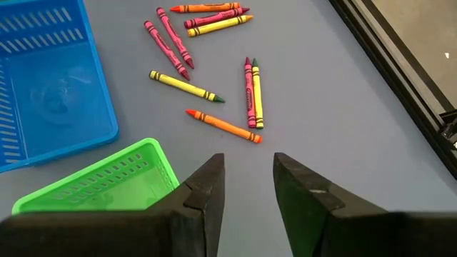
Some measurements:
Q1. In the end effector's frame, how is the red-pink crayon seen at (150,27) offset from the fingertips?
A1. 10 cm left, 7 cm up and 21 cm forward.

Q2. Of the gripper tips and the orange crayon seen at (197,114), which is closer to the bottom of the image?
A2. The gripper tips.

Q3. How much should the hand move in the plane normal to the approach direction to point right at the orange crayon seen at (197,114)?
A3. 4 cm left and 2 cm down.

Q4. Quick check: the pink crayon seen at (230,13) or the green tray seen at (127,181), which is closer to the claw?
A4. The green tray.

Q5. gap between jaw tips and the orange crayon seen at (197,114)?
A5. Approx. 16 cm.

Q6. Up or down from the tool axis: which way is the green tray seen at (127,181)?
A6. Down.

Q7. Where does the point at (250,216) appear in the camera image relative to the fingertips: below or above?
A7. Below.

